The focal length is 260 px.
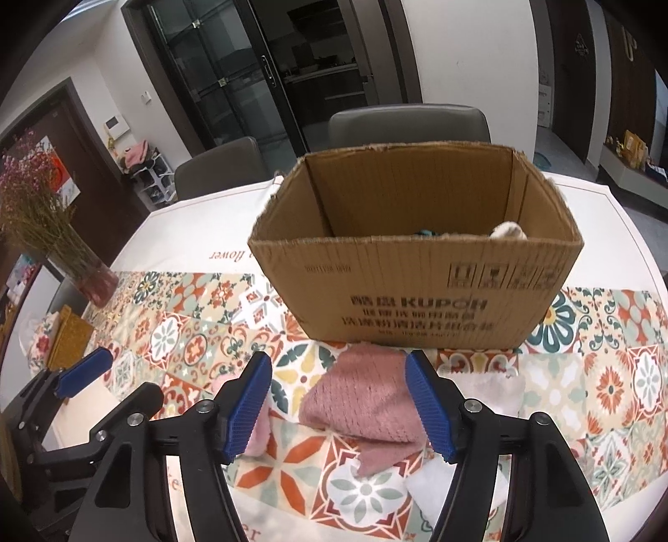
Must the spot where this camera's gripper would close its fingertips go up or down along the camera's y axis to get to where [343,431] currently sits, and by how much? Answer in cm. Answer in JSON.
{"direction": "down", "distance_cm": 8.4}

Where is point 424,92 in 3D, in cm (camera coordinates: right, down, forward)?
(39.7, -89.2, 88.0)

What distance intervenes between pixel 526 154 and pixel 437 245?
1378mm

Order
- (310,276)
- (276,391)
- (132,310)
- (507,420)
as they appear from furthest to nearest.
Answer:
(132,310) → (276,391) → (310,276) → (507,420)

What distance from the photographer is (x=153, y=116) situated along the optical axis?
46.56 inches

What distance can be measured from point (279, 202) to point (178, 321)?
0.30 metres

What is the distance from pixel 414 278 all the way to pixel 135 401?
0.583 feet

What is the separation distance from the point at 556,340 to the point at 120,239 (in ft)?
7.66

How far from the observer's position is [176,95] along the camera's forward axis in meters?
1.12

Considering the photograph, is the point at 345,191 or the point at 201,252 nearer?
the point at 345,191

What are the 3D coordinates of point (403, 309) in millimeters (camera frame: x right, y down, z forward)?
(50, 17, 191)

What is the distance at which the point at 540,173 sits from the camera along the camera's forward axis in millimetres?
150

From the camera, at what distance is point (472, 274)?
5.66 inches

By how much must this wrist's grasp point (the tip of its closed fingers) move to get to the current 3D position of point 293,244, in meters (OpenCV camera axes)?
(-0.029, -0.063, 0.031)

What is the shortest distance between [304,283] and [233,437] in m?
0.14

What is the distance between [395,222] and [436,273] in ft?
0.54

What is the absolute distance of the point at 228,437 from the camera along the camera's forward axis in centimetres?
6.3

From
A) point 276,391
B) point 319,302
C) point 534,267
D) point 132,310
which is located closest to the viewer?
point 534,267

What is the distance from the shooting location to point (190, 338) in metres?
0.34

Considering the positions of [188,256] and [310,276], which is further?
[188,256]

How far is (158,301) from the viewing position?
16.74 inches

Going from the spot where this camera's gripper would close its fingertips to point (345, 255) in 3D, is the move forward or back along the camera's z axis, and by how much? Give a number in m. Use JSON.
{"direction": "forward", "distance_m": 0.028}

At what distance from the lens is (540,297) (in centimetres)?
14.2

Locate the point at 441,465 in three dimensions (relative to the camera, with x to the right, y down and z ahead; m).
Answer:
(0.091, 0.157, 0.172)

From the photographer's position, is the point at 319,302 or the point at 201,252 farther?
the point at 201,252

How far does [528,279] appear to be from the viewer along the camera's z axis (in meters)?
0.13

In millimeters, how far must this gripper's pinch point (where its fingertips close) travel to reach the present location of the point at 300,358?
163
